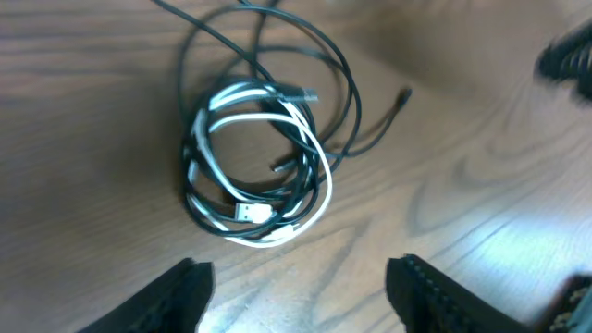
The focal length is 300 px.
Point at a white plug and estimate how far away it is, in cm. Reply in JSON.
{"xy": [253, 213], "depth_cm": 22.4}
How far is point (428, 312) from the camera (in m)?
0.070
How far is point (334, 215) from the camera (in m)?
0.259
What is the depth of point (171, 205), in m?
0.209
